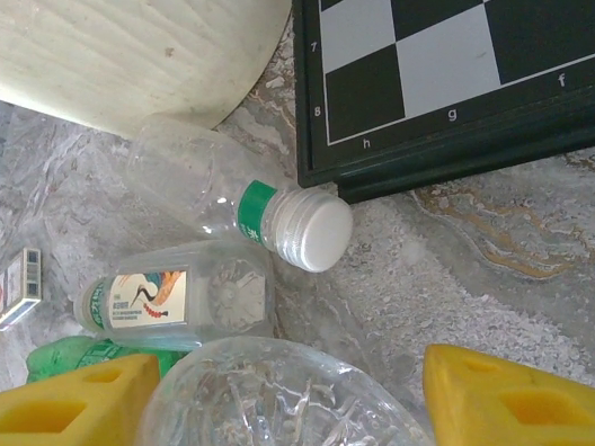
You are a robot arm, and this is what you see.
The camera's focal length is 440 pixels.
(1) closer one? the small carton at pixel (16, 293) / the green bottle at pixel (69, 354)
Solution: That would be the green bottle.
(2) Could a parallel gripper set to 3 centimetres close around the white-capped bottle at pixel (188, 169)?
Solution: no
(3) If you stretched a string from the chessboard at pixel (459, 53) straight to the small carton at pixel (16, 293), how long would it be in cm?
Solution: Around 47.0 centimetres, point to point.
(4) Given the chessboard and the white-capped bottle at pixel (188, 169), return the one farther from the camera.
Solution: It's the white-capped bottle.
